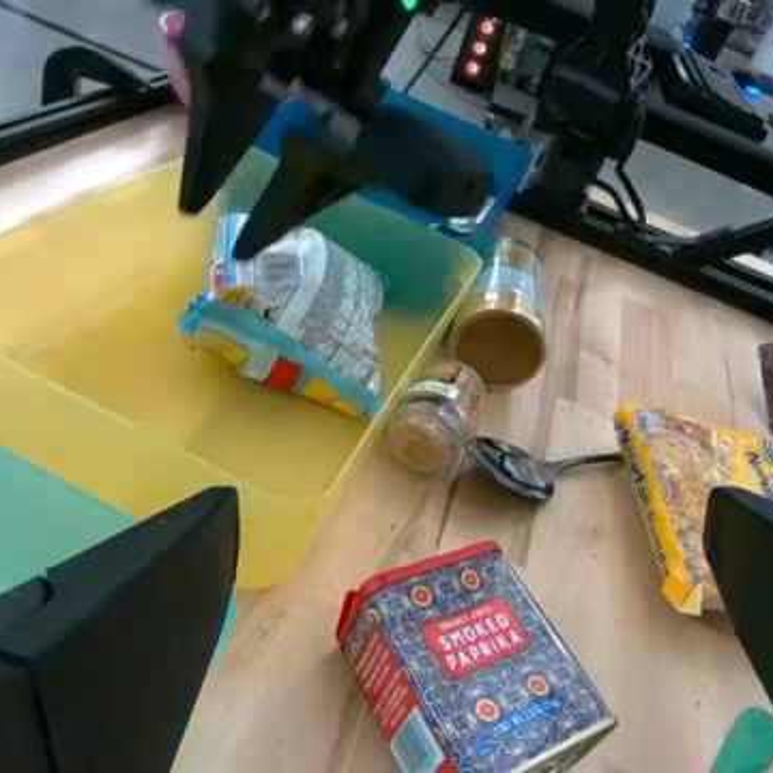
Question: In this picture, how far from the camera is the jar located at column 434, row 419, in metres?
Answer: 0.344 m

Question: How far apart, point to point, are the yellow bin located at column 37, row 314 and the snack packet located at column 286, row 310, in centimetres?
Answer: 12.7 cm

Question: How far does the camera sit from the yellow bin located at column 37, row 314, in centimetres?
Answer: 34.9 cm

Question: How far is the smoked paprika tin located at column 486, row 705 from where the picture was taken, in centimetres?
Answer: 22.6 cm

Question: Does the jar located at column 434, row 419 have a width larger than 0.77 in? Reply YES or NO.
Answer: YES

